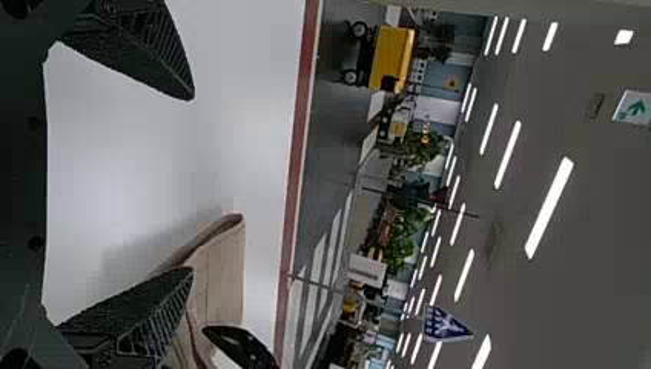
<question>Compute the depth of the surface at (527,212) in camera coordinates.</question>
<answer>461.9 centimeters</answer>
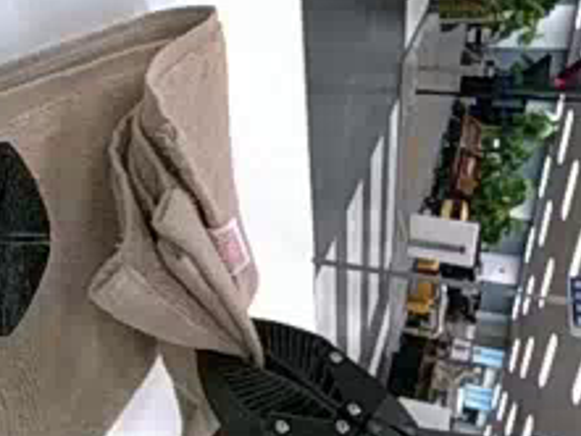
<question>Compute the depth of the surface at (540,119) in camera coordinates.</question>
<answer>1001.5 centimeters</answer>
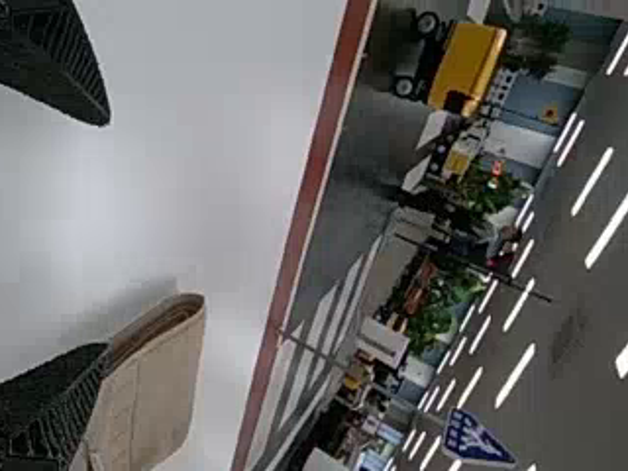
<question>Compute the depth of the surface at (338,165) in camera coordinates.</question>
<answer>343.4 centimeters</answer>
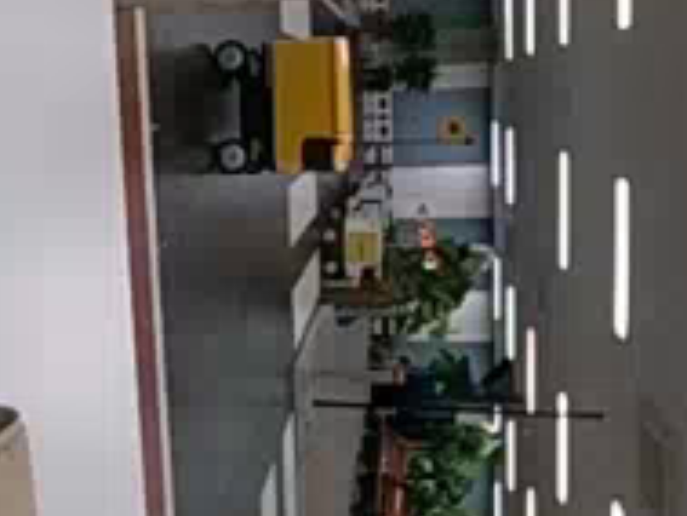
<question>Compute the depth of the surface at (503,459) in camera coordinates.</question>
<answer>852.1 centimeters</answer>
